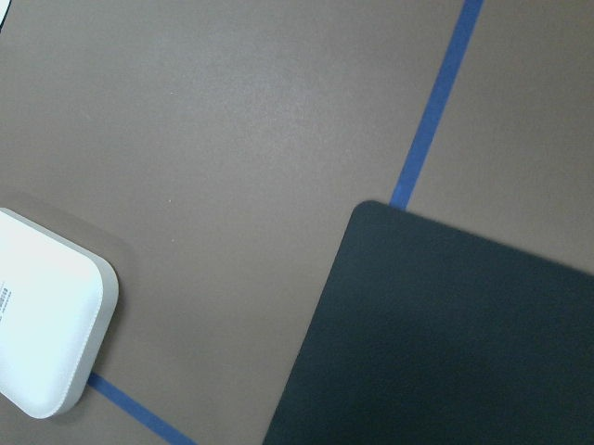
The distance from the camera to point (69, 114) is 34 cm.
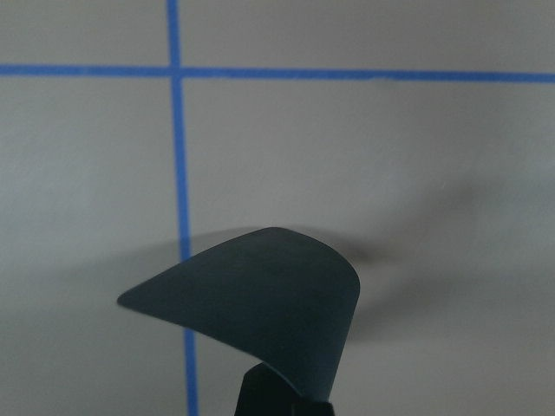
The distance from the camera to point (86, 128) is 35 cm.
